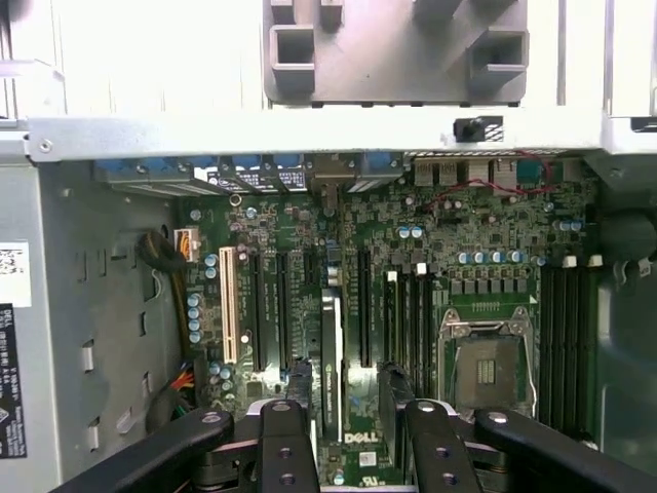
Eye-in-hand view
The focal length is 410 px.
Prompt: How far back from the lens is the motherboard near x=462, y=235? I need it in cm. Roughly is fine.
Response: around 31 centimetres

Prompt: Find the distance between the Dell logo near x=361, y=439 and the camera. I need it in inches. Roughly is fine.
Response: around 12 inches

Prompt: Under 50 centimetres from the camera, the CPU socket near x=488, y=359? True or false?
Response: true

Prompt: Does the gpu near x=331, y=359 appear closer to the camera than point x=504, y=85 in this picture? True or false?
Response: true

